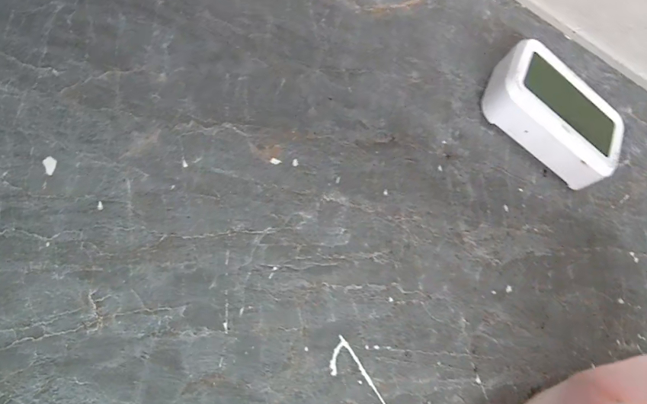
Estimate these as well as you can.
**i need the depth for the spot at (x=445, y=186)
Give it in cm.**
Somewhere near 42.7 cm.

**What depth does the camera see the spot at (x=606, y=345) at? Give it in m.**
0.432 m.

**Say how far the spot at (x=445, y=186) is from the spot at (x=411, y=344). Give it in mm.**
It's about 128 mm.

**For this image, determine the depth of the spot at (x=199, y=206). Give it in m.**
Somewhere near 0.365 m.

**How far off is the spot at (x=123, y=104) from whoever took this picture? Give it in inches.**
Approximately 14.6 in.

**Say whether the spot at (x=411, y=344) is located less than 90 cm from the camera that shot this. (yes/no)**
Yes

